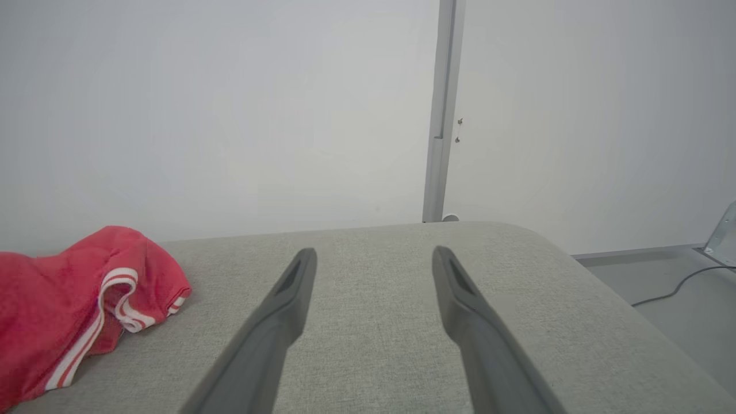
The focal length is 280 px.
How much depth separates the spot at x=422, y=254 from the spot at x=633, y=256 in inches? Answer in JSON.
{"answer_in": 20.0}
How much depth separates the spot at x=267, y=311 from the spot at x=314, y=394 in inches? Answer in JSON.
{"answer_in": 4.9}
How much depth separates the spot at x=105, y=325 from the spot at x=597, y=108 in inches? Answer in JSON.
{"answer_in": 17.0}
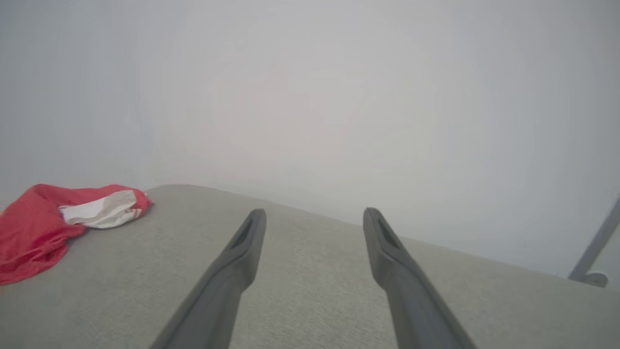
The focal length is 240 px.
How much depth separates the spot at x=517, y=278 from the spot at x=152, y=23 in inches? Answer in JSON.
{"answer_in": 12.1}
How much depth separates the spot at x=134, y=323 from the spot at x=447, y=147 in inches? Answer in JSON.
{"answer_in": 8.3}
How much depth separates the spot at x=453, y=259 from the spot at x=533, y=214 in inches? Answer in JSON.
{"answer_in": 3.5}
